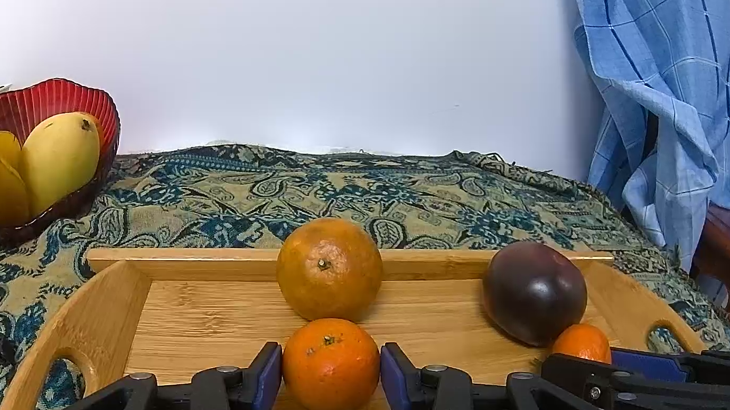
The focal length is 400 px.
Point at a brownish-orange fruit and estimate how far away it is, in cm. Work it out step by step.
Pixel: (328, 262)
Edges: (276, 267), (382, 270)
Apparent span = sqrt((382 - 276)**2 + (270 - 267)**2) = 106 px
True span ~ 5.2 cm
Distance = focal length * true span / apparent span = 400 * 5.2 / 106 = 19.6 cm
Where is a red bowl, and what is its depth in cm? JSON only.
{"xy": [17, 112], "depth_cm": 33.4}
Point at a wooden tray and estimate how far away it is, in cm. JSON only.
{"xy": [172, 314], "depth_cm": 20.3}
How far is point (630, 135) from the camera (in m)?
0.521
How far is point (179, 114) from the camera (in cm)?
50.5
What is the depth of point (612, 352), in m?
0.164
